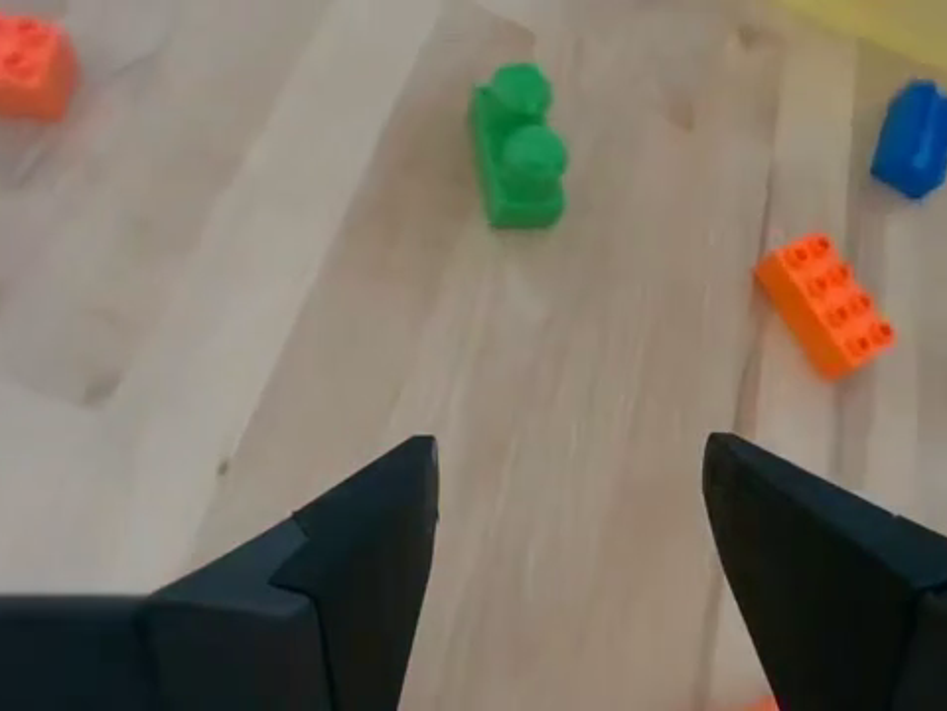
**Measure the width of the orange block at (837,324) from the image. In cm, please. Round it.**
3 centimeters.

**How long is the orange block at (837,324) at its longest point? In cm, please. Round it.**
6 centimeters.

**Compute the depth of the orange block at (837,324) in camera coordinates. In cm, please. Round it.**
29 centimeters.

